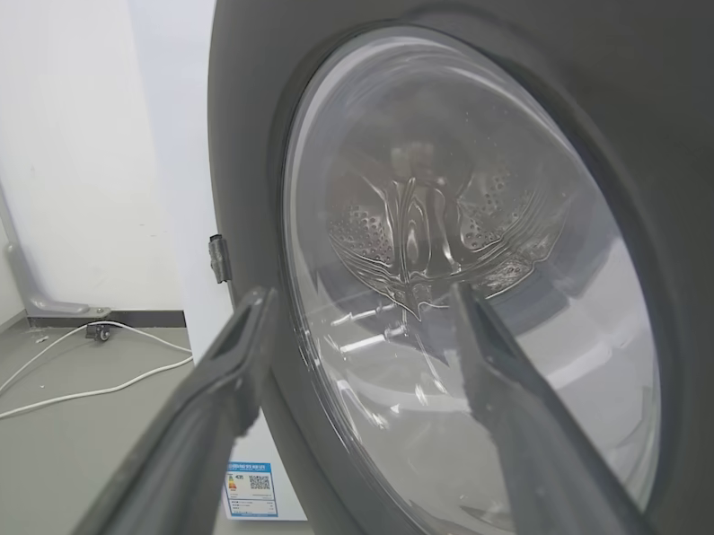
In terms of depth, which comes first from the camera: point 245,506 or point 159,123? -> point 159,123
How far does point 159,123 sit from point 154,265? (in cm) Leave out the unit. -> 79.8
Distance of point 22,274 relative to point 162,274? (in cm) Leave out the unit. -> 35.3
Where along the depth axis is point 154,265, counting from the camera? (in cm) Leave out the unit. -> 113.4
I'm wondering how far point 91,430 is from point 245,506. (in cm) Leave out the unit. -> 42.8
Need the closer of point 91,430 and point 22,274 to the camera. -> point 91,430
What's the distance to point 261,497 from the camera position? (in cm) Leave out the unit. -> 61.8
